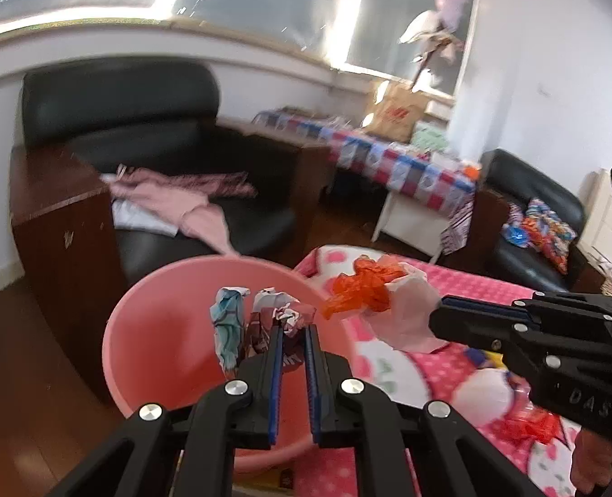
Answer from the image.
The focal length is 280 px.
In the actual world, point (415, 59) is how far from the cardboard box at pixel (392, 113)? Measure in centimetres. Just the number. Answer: 59.6
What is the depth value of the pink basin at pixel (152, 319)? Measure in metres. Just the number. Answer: 0.253
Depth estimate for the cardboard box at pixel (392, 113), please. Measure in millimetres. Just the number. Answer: 1541
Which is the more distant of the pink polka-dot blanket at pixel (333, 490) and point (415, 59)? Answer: point (415, 59)
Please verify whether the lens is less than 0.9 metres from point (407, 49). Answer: No.
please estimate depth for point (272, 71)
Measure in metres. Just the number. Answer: 1.471
